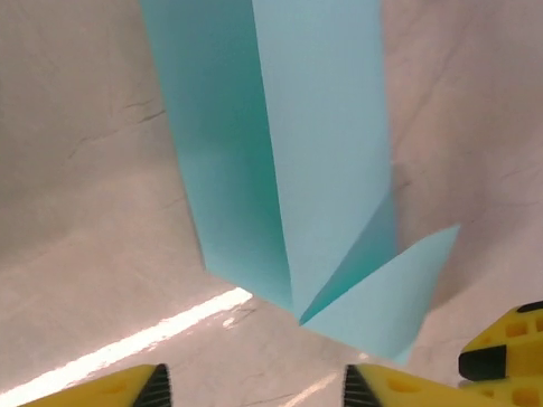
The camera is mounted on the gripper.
Pixel (97, 138) sits 0.121 metres from the camera.
In this photo, of pixel (179, 160) and pixel (391, 90), the one closer to the camera is pixel (179, 160).
Behind pixel (194, 31), at a greater camera distance, sits pixel (424, 65), by 0.069 metres.
